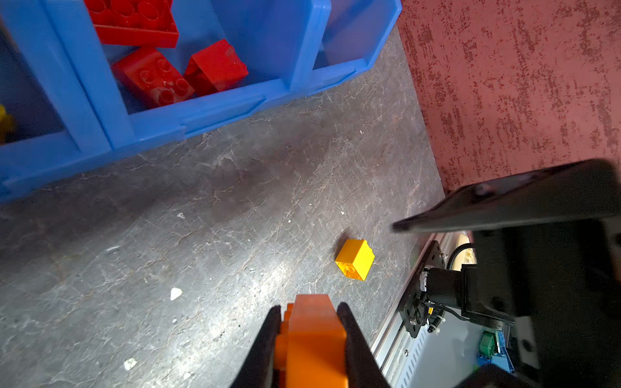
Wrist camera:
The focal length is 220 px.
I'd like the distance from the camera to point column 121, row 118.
11.5 centimetres
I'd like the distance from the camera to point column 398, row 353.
36.6 centimetres
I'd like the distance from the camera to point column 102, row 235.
15.6 centimetres
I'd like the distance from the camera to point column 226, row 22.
21.7 centimetres
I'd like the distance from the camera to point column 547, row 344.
11.4 centimetres
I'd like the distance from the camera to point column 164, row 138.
15.1 centimetres
